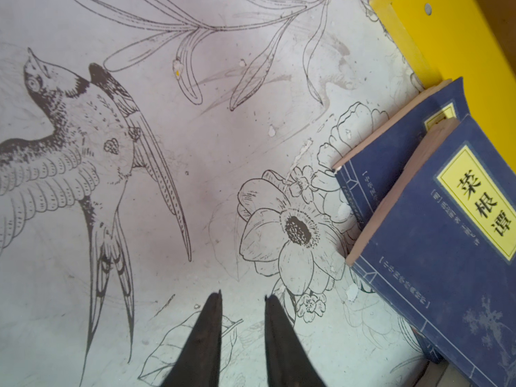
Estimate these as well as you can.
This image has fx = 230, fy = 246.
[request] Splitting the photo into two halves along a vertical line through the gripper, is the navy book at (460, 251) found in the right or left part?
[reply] Right
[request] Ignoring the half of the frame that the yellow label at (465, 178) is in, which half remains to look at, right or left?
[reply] Left
